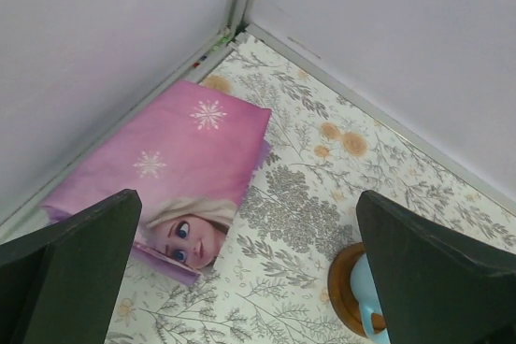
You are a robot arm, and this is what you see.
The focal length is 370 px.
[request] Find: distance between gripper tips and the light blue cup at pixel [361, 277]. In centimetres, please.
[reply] 29.3
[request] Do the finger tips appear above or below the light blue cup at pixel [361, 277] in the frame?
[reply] above
